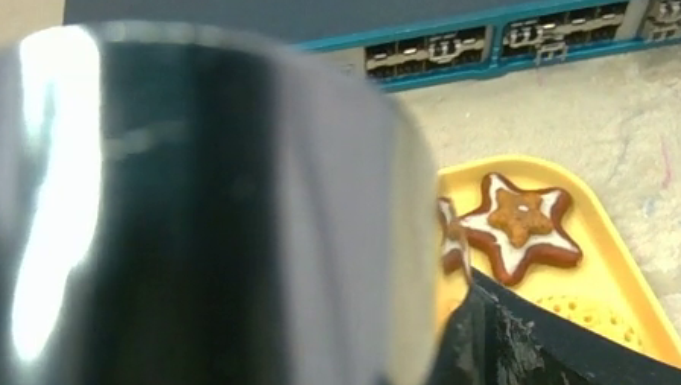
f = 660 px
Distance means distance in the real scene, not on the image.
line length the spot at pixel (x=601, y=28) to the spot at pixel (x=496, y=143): 8 cm
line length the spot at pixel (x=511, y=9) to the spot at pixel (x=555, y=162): 7 cm
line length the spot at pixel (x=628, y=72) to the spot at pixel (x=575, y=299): 13 cm
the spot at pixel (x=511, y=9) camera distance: 31 cm
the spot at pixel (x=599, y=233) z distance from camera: 28 cm
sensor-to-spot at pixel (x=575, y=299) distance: 27 cm
